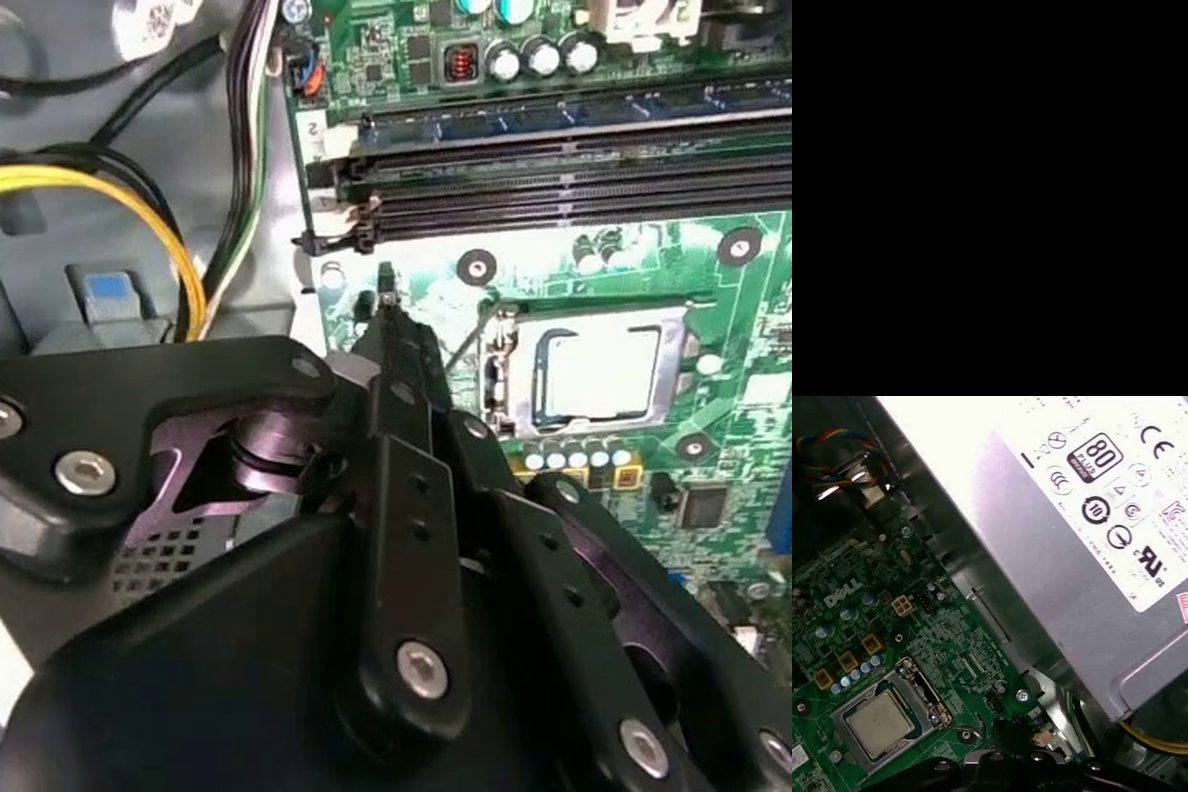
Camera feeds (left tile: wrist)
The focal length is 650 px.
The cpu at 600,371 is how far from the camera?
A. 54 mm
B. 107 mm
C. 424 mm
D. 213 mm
D.
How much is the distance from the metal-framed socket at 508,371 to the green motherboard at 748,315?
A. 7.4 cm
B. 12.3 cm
A.
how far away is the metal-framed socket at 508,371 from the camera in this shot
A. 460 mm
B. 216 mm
B.
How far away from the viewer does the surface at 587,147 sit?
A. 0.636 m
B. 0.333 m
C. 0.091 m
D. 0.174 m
D.
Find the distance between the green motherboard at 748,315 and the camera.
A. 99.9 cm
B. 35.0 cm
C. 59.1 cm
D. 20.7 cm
D.
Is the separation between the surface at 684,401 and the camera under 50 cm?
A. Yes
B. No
A.
